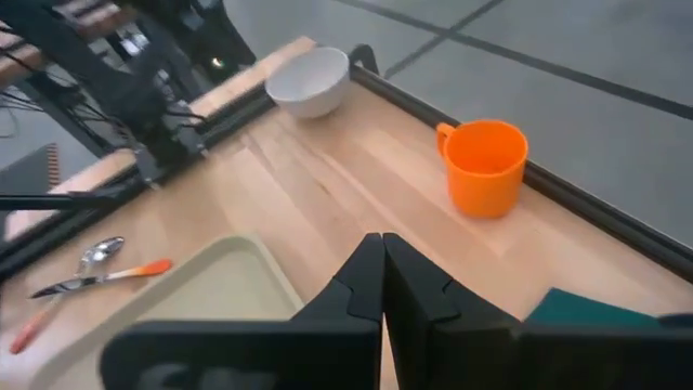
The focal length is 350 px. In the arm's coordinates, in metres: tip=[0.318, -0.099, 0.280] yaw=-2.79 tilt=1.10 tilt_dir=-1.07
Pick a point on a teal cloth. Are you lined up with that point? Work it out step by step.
Teal cloth: at (564, 309)
Going straight down, the gripper lands: below the image
Offset right in the image ≈ 0.132 m
Offset up in the image ≈ 0.082 m
Image right, in the arm's axes = (cos(yaw), sin(yaw)) = (cos(-2.79), sin(-2.79)) = (-0.939, -0.344)
Image up, in the arm's axes = (-sin(yaw), cos(yaw)) = (0.344, -0.939)
Move = offset right · image right + offset up · image up = 0.132 · (-0.939, -0.344) + 0.082 · (0.344, -0.939) = (-0.096, -0.122) m
Target = tip + move = (0.318, -0.099) + (-0.096, -0.122) = (0.222, -0.221) m
Length of the move = √((-0.096)² + (-0.122)²) = 0.155 m
Lined up (within 0.02 m)? 0.155 ≥ 0.02, so no
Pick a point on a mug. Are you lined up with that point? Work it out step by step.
Mug: at (482, 146)
Going straight down, the gripper lands: below the image
Offset right in the image ≈ 0.099 m
Offset up in the image ≈ 0.268 m
Image right, in the arm's axes = (cos(yaw), sin(yaw)) = (cos(-2.79), sin(-2.79)) = (-0.939, -0.344)
Image up, in the arm's axes = (-sin(yaw), cos(yaw)) = (0.344, -0.939)
Move = offset right · image right + offset up · image up = 0.099 · (-0.939, -0.344) + 0.268 · (0.344, -0.939) = (-0.001, -0.286) m
Target = tip + move = (0.318, -0.099) + (-0.001, -0.286) = (0.317, -0.385) m
Length of the move = √((-0.001)² + (-0.286)²) = 0.286 m
Lined up (within 0.02 m)? 0.286 ≥ 0.02, so no
